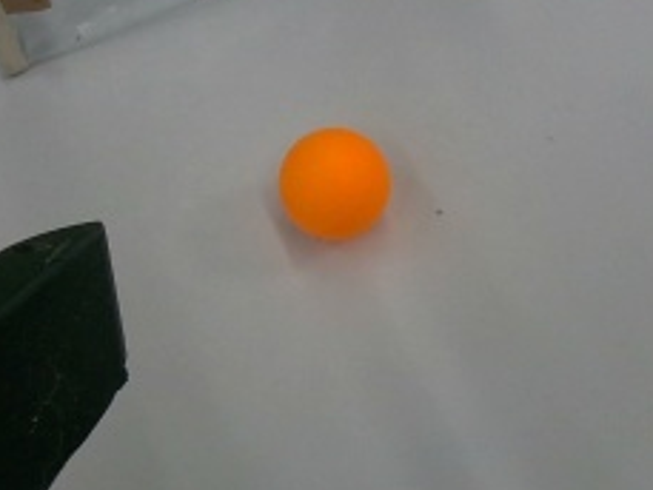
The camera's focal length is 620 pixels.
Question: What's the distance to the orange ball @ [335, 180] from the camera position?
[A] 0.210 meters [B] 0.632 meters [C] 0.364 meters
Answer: [A]

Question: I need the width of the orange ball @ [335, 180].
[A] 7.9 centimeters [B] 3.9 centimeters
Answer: [B]

